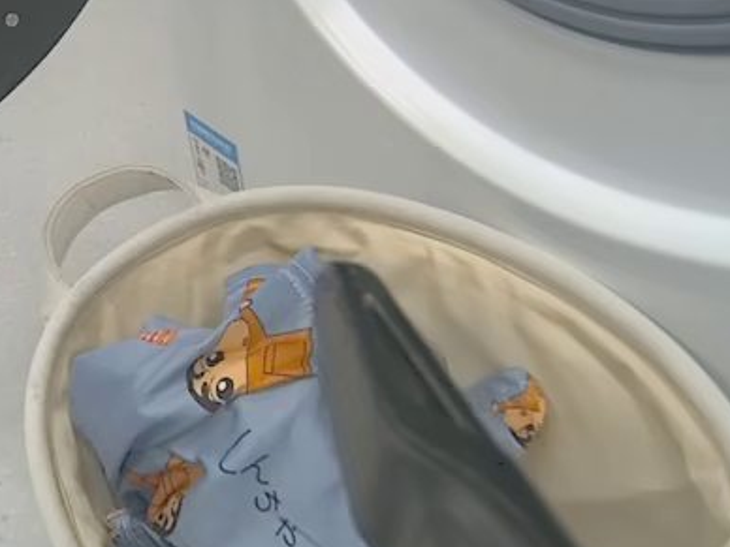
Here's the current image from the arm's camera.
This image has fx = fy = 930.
Input: Of the point at (x=301, y=435) and the point at (x=572, y=401), is the latter farther from the camera? Return a boolean.
Output: true
Input: What is the depth value of the point at (x=81, y=153)? Roughly is fine.
Output: 93 centimetres
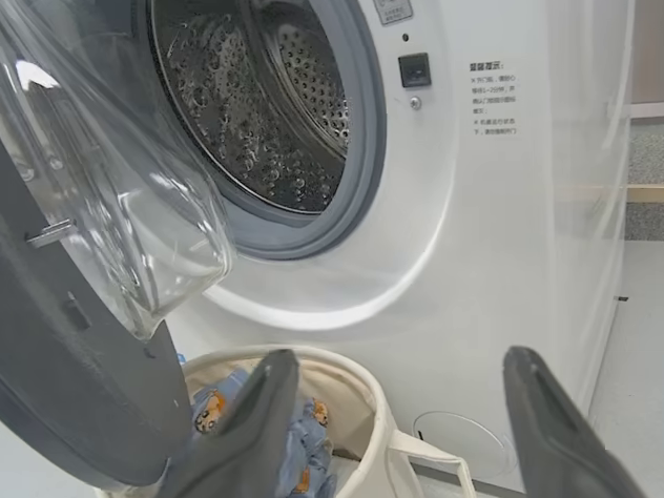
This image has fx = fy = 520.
Input: Of the white washing machine at pixel (x=509, y=227) and the point at (x=442, y=278), is the latter farther from the camera? Return a boolean.
Output: true
Input: What is the depth value of the point at (x=232, y=311)? Roughly is fine.
Output: 64 centimetres
